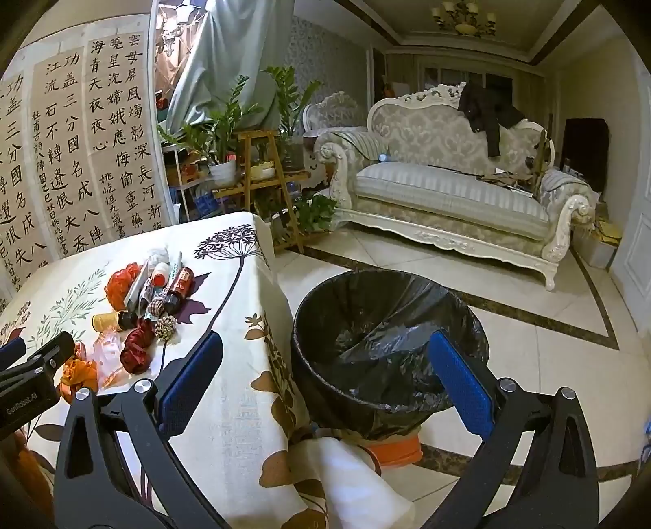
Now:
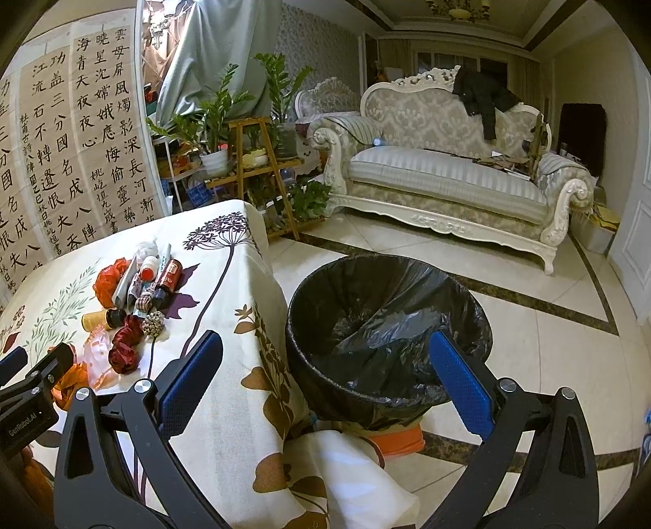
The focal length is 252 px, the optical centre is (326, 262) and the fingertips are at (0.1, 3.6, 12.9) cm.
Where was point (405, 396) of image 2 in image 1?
[404, 404]
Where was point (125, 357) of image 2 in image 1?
[138, 357]
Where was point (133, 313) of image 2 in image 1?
[145, 316]
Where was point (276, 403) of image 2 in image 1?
[282, 406]
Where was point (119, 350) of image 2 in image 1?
[132, 351]
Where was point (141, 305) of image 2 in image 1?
[153, 309]
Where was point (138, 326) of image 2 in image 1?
[150, 329]
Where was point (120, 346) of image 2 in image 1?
[133, 347]
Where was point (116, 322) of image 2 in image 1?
[127, 324]
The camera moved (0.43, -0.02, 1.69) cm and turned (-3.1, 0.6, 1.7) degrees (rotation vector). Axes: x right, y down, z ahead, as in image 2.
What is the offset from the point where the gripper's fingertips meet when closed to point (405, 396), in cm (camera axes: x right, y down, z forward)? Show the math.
Same point in image 1: (404, 404)
Lens distortion: too large to triangulate
Estimated depth ≈ 22.2 cm
Right of the camera ≈ 8.1 cm
Down from the camera ≈ 13.7 cm
From the fingertips = (right, down, depth) − fingertips = (8.1, 13.7, 22.2) − (0.1, 3.6, 12.9) = (8.0, 10.1, 9.3) cm
Would closing now pinch that exact spot? no
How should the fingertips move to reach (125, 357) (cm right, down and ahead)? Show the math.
Same point in image 1: (138, 357)
Lens distortion: too large to triangulate
Estimated depth ≈ 16.3 cm
Right of the camera ≈ -18.5 cm
Down from the camera ≈ 8.7 cm
From the fingertips = (right, down, depth) − fingertips = (-18.5, 8.7, 16.3) − (0.1, 3.6, 12.9) = (-18.6, 5.1, 3.4) cm
Would closing now pinch that exact spot? no
